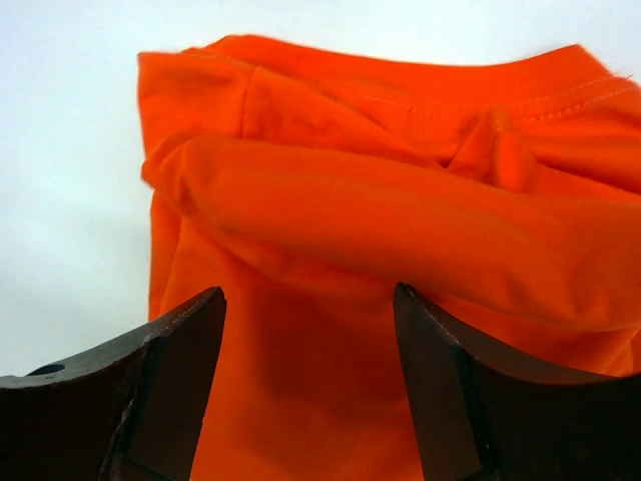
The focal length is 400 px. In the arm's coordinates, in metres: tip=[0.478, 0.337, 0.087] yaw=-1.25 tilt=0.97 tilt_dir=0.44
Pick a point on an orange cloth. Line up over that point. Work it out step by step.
Orange cloth: at (318, 177)
Spot straight below the gripper: (315, 293)
Offset right in the image ≈ 0.005 m
Offset up in the image ≈ 0.044 m
Image right, in the arm's axes = (cos(yaw), sin(yaw)) = (cos(-1.25), sin(-1.25)) = (0.315, -0.949)
Image up, in the arm's axes = (-sin(yaw), cos(yaw)) = (0.949, 0.315)
Move = offset right · image right + offset up · image up = 0.005 · (0.315, -0.949) + 0.044 · (0.949, 0.315) = (0.043, 0.009) m
New position = tip + move = (0.478, 0.337) + (0.043, 0.009) = (0.521, 0.346) m
Distance to move = √(0.043² + 0.009²) = 0.044 m
Lined up already (within 0.02 m)? 0.044 ≥ 0.02, so no
